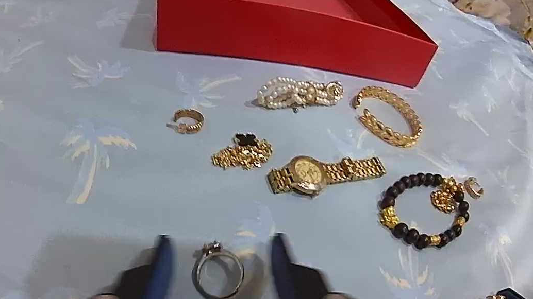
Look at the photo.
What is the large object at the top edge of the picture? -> A red box
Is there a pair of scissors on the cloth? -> No, there are no scissors on the cloth.
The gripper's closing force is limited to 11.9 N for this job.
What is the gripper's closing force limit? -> 11.9 N
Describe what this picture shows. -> Several pieces of jewelry, including rings, bracelets and a watch, are laid out on a pale cloth with a palm tree pattern, in front of a gripper.
